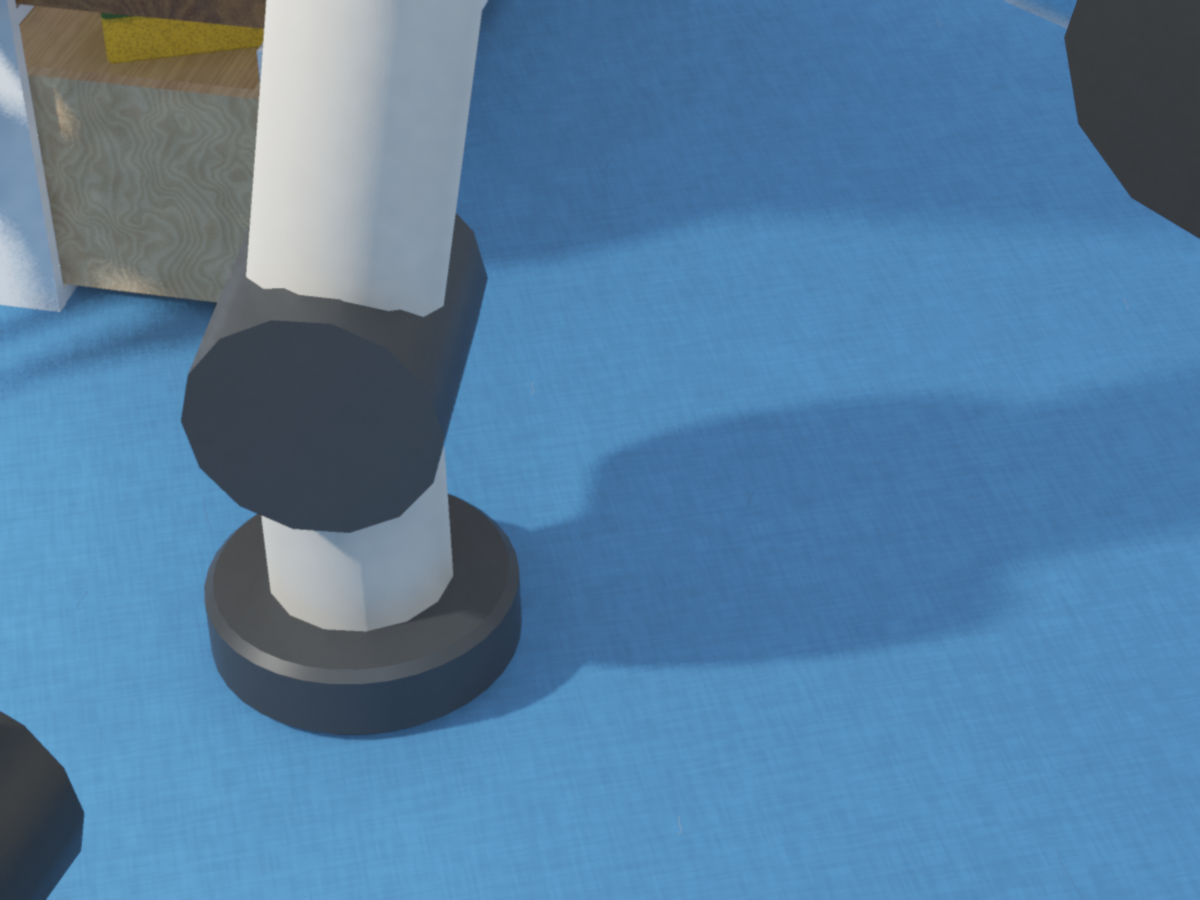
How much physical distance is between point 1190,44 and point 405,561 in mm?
572

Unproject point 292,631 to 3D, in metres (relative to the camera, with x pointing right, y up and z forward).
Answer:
(-0.123, -0.073, 1.074)

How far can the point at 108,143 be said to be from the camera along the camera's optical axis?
1.270m

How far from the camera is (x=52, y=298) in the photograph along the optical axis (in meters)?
1.317

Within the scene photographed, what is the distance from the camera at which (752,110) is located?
146.4 cm

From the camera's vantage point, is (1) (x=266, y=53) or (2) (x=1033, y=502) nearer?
(1) (x=266, y=53)

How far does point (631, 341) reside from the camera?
1292mm

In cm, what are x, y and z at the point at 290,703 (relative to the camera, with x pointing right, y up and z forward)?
(-12.3, -10.1, 106.8)

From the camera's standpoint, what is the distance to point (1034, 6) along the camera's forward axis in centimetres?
56.4

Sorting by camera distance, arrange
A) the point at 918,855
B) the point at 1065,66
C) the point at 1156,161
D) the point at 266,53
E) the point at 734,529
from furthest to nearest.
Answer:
the point at 1065,66 → the point at 734,529 → the point at 918,855 → the point at 266,53 → the point at 1156,161

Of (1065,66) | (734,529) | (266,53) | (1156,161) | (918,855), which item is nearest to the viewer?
(1156,161)

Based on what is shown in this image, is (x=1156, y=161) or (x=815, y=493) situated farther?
(x=815, y=493)

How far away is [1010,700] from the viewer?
108.5 centimetres

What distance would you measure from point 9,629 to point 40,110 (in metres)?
0.272

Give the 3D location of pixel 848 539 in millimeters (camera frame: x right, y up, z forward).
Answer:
(108, -39, 1169)

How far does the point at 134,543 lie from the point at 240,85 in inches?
15.12

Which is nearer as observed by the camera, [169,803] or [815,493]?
[169,803]

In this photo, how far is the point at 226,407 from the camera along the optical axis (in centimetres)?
99.2

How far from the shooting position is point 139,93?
1248 millimetres

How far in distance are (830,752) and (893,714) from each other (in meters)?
0.034

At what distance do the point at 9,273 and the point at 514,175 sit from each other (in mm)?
270

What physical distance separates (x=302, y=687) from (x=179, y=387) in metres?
0.256

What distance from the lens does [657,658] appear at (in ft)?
3.640
